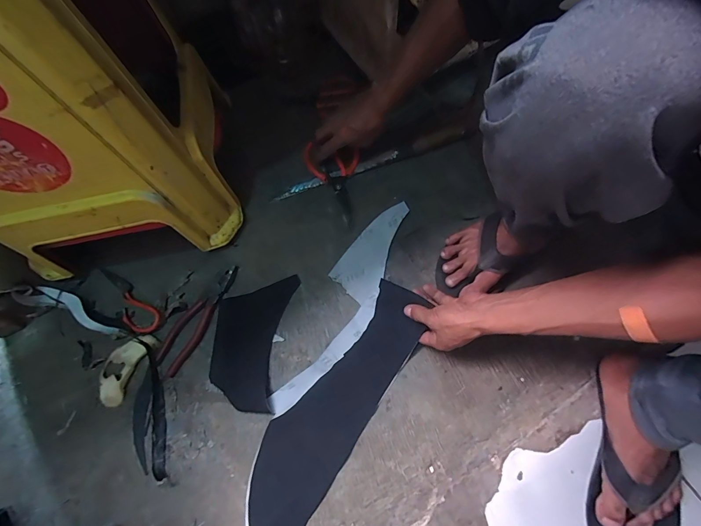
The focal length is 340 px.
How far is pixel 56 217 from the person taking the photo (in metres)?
0.449

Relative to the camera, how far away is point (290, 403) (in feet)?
1.704

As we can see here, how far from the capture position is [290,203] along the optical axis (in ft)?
2.059

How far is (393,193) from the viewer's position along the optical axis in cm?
63.0

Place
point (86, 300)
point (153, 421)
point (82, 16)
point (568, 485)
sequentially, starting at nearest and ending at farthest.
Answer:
1. point (82, 16)
2. point (568, 485)
3. point (153, 421)
4. point (86, 300)

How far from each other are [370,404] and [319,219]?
0.326 m

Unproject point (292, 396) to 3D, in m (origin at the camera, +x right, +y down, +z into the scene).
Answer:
(-0.090, 0.205, 0.523)

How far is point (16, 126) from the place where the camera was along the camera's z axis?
0.342 metres

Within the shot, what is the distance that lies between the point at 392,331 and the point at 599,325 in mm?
271

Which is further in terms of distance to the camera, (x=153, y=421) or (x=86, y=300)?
(x=86, y=300)

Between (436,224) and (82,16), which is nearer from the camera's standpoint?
(82,16)

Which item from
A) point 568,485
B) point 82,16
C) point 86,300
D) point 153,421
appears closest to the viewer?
point 82,16

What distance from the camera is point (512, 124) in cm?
22.8

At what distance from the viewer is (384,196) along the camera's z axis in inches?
24.72

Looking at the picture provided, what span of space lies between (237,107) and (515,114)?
1.986 ft

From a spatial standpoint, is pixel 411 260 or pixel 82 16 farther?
pixel 411 260

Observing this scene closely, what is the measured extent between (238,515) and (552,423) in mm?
474

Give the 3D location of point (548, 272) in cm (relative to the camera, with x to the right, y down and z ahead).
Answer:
(33.9, 1.7, 58.4)

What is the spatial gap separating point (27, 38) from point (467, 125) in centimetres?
61.8

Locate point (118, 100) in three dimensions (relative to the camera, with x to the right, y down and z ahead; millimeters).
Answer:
(-246, -173, 362)

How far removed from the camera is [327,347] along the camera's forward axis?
54.8cm

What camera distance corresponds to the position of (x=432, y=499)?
0.479 meters

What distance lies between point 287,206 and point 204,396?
0.344 metres
